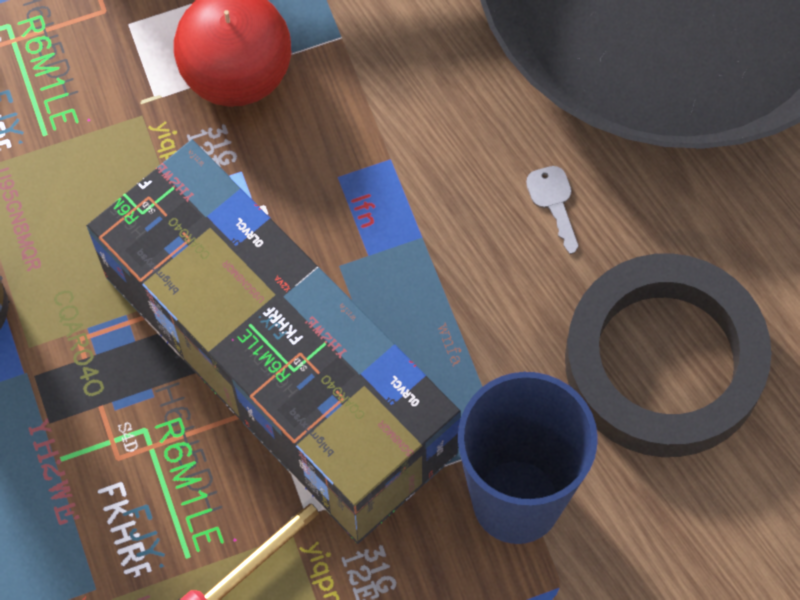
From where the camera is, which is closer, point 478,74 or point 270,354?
point 270,354

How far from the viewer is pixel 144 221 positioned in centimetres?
109.0

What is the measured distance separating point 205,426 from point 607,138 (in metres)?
0.284

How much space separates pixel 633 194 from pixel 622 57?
0.280ft

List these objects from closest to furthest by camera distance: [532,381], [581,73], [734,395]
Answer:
[532,381] < [734,395] < [581,73]

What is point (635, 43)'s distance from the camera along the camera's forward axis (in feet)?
3.962

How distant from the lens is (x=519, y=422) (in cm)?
106.8

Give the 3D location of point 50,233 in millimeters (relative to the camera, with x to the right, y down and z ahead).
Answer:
(-197, -38, 1171)

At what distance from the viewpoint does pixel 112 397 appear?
44.69 inches

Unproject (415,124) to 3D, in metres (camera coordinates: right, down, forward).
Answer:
(0.009, -0.101, 1.194)

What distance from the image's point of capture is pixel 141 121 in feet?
3.922

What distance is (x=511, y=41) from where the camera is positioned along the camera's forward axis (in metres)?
1.177

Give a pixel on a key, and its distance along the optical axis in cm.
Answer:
(553, 200), 117.3 cm

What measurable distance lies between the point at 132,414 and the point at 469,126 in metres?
0.255

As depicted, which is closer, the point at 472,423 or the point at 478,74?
the point at 472,423

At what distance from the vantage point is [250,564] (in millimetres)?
1086

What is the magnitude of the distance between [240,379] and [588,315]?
7.81 inches

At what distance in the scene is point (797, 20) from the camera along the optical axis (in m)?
1.212
